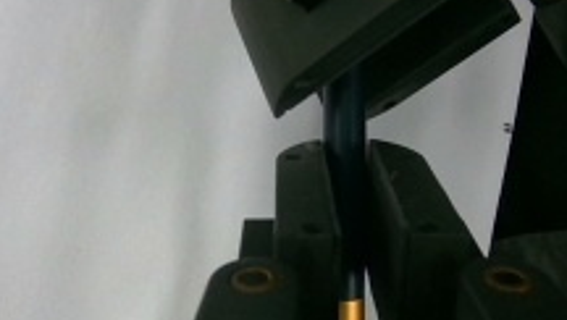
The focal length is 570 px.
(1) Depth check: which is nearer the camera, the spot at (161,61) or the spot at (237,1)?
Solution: The spot at (237,1)
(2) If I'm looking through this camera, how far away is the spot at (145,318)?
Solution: 15.3 centimeters
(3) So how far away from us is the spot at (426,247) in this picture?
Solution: 7.1 centimeters
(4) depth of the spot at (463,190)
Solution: 17.3 centimeters
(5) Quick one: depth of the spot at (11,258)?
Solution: 14.6 centimeters
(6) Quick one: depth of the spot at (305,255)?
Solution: 7.2 centimeters
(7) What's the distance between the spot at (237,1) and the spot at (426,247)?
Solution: 5.3 centimeters
